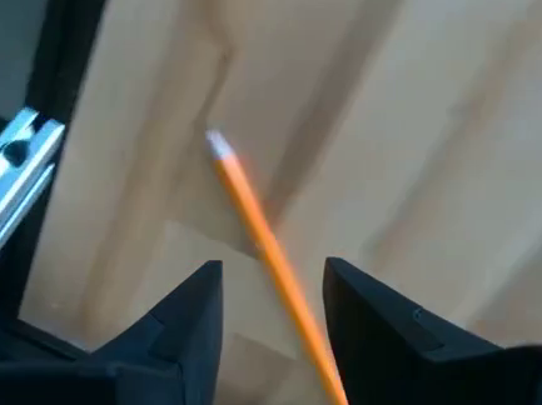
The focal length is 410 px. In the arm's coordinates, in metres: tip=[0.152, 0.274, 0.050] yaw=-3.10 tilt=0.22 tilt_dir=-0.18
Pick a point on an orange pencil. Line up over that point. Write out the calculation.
Orange pencil: pixel (232, 173)
Where the gripper would land: (288, 222)
Offset right in the picture ≈ -0.020 m
Offset up in the picture ≈ 0.019 m
Picture right, in the arm's axes = (cos(yaw), sin(yaw)) = (cos(-3.10), sin(-3.10)) = (-0.999, -0.042)
Picture up, in the arm's axes = (-sin(yaw), cos(yaw)) = (0.042, -0.999)
Move = offset right * picture right + offset up * picture up = -0.020 * (-0.999, -0.042) + 0.019 * (0.042, -0.999) = (0.021, -0.018) m
Goal = tip + move = (0.152, 0.274) + (0.021, -0.018) = (0.173, 0.256) m
Distance to move = sqrt(0.021^2 + (-0.018)^2) = 0.028 m
Lined up before moving (within 0.02 m)? 0.028 >= 0.02, so no
